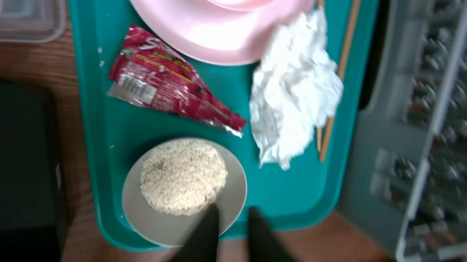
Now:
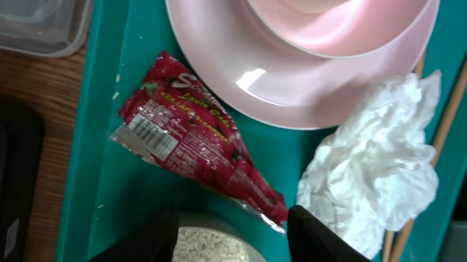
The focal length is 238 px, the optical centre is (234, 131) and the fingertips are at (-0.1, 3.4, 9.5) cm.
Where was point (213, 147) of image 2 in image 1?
[182, 88]
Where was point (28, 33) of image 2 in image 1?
[21, 26]
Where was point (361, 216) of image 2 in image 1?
[291, 116]
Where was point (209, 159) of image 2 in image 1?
[182, 97]
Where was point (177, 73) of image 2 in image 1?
[145, 38]
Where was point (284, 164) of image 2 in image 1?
[236, 92]
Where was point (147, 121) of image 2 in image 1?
[131, 78]
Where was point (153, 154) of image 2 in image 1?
[141, 100]
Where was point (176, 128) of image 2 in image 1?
[153, 79]
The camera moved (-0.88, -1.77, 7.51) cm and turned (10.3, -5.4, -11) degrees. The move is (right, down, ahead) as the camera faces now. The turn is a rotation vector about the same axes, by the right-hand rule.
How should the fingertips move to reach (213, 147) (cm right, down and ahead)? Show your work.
In image 1: (182, 88)
Lens distortion: small
Corrected for the turn = (182, 88) rotated by (-10.3, 5.4, 11) degrees = (211, 125)
Disparity in y = 125 - 147 = -22 px
Pixels from centre = 125 - 131 = -6 px
Depth = (focal length × move down - pixels from centre × move ahead) / disparity = (238 × (-1.77) - (-6) × 7.51) / (-22) = (-421.26 - (-45.06)) / (-22) = -376.2 / (-22) = 17.1 cm
Right of the camera = (x - centre x) × depth / focal length = (213 - 234) × 17.1 / 238 = -1.5 cm
Down from the camera = (y - centre y) × depth / focal length = (147 - 131) × 17.1 / 238 = 1.1 cm
Offset = (right, down, depth) - fingertips = (-1.5, 1.1, 17.1) - (-0.1, 3.4, 9.5) = (-1.4, -2.3, 7.6) cm
Between the fingers? no
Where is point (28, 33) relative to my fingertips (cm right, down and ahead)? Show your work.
In image 1: (21, 26)
Lens distortion: small
Corrected for the turn = (21, 26) rotated by (-10.3, 5.4, 11) degrees = (87, 48)
Disparity in x = 87 - 28 = 59 px
Pixels from centre = 87 - 234 = -147 px
Depth = (focal length × move right - pixels from centre × move ahead) / disparity = (238 × (-0.88) - (-147) × 7.51) / 59 = (-209.44 - (-1103.97)) / 59 = 894.53 / 59 = 15.2 cm
Right of the camera ≈ -13.4 cm
Down from the camera ≈ -6.3 cm
Offset = (right, down, depth) - fingertips = (-13.4, -6.3, 15.2) - (-0.1, 3.4, 9.5) = (-13.3, -9.7, 5.7) cm
Between the fingers? no
